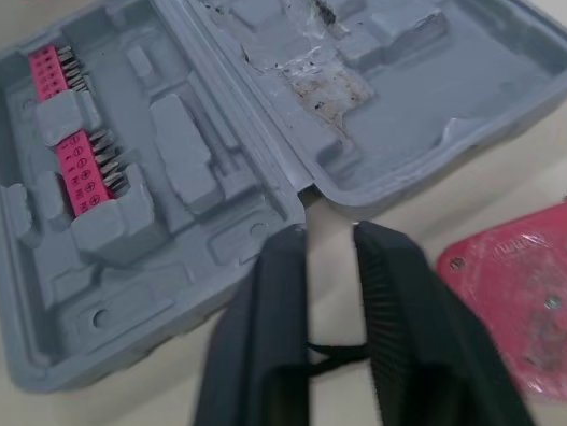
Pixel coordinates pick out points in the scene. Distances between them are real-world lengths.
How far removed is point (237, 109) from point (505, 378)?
0.541ft

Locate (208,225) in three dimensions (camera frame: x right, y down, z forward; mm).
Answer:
(-34, 5, 190)

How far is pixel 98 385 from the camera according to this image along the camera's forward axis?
0.527 ft

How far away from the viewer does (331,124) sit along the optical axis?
19.7 cm

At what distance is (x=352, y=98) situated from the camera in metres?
0.204

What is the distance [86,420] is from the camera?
0.156 meters

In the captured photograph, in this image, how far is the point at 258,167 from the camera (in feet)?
0.592

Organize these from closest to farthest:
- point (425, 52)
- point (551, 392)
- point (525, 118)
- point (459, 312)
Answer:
point (459, 312) < point (551, 392) < point (525, 118) < point (425, 52)

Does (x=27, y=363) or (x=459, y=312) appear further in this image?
(x=27, y=363)

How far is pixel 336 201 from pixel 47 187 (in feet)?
0.464

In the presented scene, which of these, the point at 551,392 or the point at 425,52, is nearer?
the point at 551,392

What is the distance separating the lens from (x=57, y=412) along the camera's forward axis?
0.523ft

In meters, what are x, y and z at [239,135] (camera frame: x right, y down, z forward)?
(-0.020, -0.036, 0.190)

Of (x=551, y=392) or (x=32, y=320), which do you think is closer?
(x=551, y=392)

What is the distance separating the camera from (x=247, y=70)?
0.213 m

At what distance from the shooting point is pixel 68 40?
24.7 centimetres

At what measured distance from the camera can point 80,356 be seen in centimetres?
15.2

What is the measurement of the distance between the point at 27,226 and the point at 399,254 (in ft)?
0.583

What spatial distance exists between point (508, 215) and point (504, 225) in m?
0.023

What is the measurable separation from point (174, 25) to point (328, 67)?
0.298 feet

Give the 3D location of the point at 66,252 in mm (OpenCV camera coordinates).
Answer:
(-98, 18, 192)

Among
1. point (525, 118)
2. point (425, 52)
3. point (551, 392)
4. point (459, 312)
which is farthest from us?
point (425, 52)

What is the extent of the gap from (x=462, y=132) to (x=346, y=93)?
6.5cm
